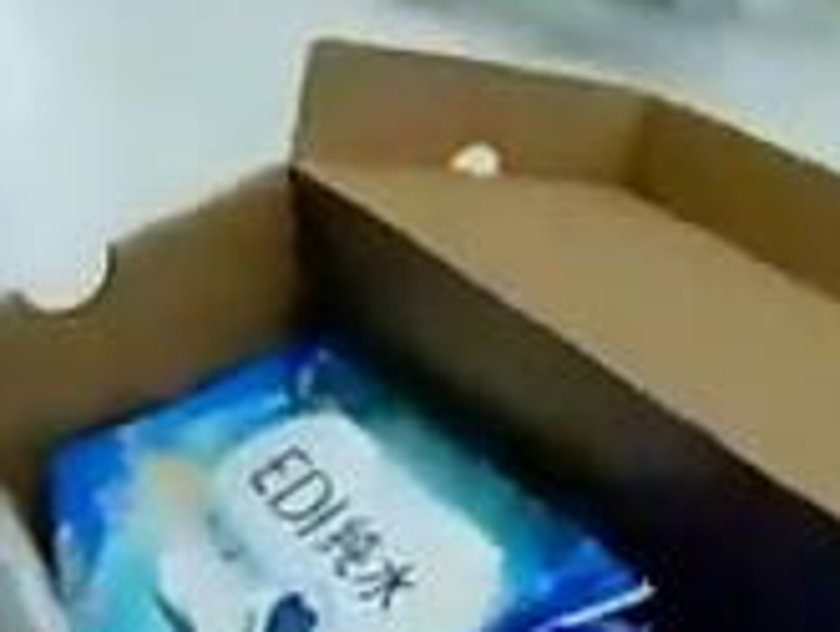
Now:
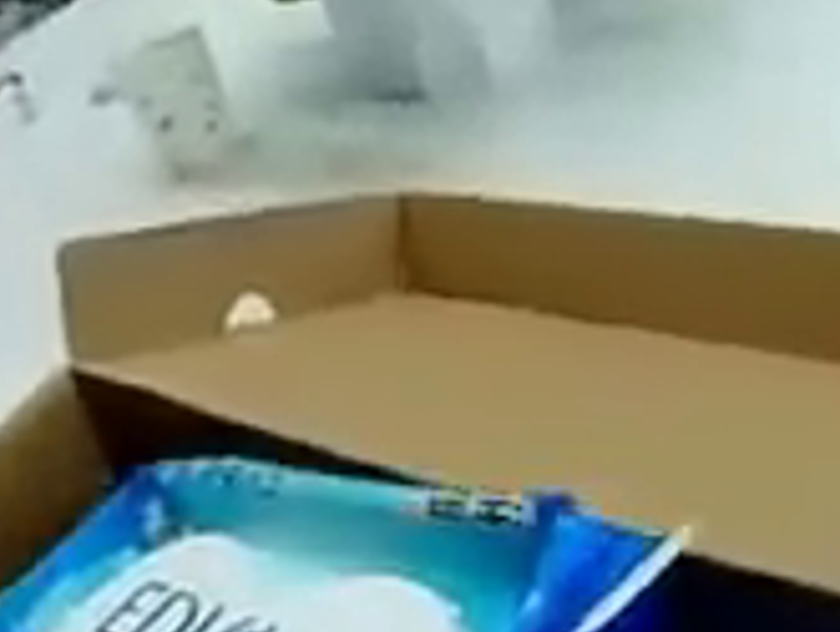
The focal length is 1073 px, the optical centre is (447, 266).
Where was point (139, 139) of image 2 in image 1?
out of view
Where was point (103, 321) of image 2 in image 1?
[334, 125]
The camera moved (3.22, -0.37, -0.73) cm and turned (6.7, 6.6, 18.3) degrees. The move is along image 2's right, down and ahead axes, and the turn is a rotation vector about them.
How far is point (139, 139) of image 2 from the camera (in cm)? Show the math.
In image 1: out of view, so can't triangulate
Estimated depth ≈ 83.5 cm
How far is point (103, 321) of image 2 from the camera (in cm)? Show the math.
In image 1: (334, 125)
Lens distortion: too large to triangulate
Estimated depth ≈ 33.2 cm
